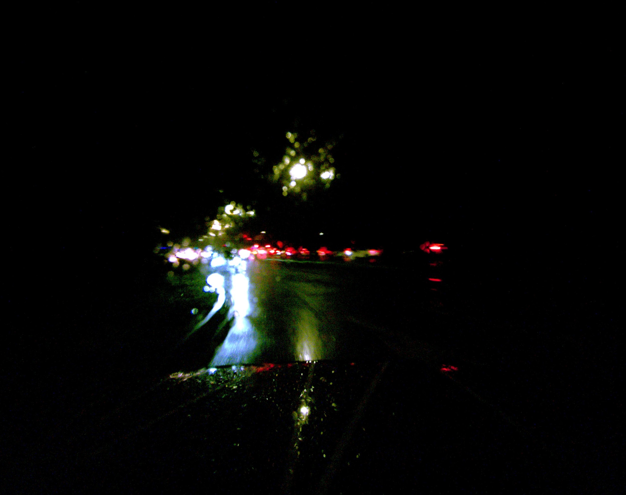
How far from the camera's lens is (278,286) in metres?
9.87

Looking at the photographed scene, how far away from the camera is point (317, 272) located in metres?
14.1

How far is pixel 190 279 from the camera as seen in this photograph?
12355 millimetres

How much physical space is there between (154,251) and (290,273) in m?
13.1

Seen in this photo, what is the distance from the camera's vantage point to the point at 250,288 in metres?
9.44

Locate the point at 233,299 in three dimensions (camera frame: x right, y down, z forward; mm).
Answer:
(-2819, 1730, 7644)

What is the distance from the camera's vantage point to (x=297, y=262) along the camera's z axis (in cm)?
2322

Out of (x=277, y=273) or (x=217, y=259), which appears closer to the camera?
(x=277, y=273)

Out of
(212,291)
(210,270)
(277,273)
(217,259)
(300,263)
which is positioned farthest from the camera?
(300,263)

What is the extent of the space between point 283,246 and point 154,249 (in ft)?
196

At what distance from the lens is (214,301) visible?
6.85 meters

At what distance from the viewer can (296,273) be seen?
13964 mm

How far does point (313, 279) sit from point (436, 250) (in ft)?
40.2

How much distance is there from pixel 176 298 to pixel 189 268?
1248 cm

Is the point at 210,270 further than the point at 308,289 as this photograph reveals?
Yes

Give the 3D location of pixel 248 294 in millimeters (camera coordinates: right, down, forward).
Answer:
(-2475, 1692, 8308)

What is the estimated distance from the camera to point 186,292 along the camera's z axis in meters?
8.04

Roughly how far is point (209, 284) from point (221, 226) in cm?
6015

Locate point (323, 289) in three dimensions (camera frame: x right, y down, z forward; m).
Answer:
(0.35, 1.50, 8.32)

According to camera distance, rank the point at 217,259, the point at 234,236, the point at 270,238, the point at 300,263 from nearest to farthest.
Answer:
the point at 217,259, the point at 300,263, the point at 234,236, the point at 270,238

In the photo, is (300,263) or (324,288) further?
(300,263)

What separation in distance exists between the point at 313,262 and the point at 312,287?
39.5 feet

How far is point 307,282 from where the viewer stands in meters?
10.4
